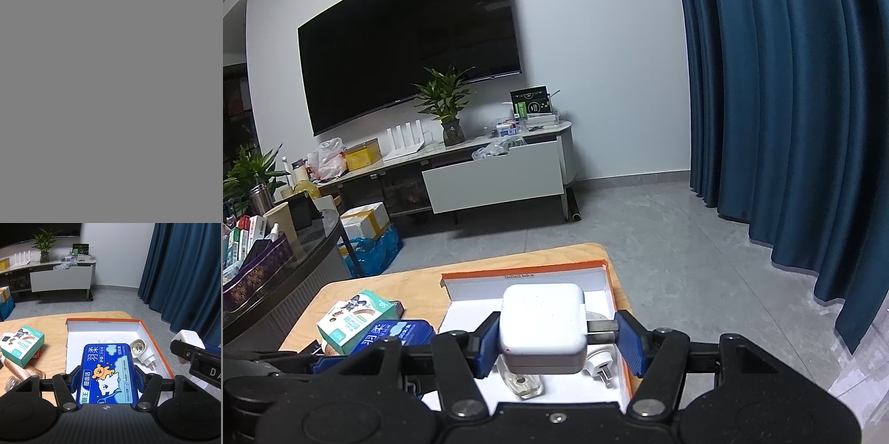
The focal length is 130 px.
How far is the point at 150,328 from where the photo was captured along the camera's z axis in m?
1.16

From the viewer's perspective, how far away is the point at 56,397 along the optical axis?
6.5 centimetres

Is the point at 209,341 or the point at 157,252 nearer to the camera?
the point at 209,341

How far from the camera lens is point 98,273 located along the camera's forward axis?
5.129 ft

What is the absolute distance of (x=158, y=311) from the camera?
4.767 feet

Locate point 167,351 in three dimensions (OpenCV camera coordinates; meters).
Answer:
(0.462, 0.140, 0.946)

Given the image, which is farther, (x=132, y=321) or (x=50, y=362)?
(x=132, y=321)

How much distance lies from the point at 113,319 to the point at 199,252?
1.07m

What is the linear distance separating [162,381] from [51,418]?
8.3 cm

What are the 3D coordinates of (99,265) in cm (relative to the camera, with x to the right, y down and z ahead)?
(-13.6, -88.9, 148.8)

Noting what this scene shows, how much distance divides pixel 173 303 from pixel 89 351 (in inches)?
49.83

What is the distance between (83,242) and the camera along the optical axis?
1223 millimetres

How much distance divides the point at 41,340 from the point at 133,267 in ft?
5.50

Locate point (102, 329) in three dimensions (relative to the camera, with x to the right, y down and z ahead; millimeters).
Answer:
(-26, -11, 386)

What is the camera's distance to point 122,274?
5.350ft

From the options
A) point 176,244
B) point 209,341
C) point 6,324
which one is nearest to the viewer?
point 6,324

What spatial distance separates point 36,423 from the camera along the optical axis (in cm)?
3.9

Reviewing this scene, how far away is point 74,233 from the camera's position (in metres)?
1.08

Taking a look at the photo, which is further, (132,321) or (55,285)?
(55,285)

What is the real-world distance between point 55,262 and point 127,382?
1394mm

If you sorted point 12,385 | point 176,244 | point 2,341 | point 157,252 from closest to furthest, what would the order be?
point 12,385 → point 2,341 → point 176,244 → point 157,252

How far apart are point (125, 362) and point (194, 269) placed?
1158mm

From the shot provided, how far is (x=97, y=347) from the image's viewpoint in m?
0.15
